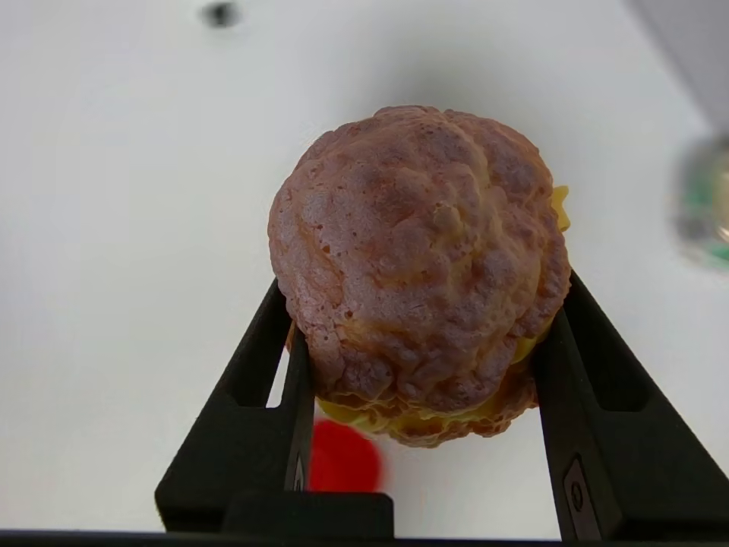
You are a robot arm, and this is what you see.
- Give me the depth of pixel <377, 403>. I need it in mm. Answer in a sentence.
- Looking through the camera, pixel <377, 403> is about 101 mm away.
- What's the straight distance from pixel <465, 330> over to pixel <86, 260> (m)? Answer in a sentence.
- The estimated distance from pixel <86, 260> to pixel <465, 330> is 0.237 m.
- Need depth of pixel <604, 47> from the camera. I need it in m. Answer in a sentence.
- The distance from the camera to pixel <604, 47> is 0.306 m.
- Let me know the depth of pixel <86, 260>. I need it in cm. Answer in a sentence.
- From the lens, pixel <86, 260> is about 26.0 cm away.
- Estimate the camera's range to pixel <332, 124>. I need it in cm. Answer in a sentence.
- The estimated depth of pixel <332, 124> from the camera is 28.3 cm.
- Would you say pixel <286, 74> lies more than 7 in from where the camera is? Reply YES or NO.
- YES
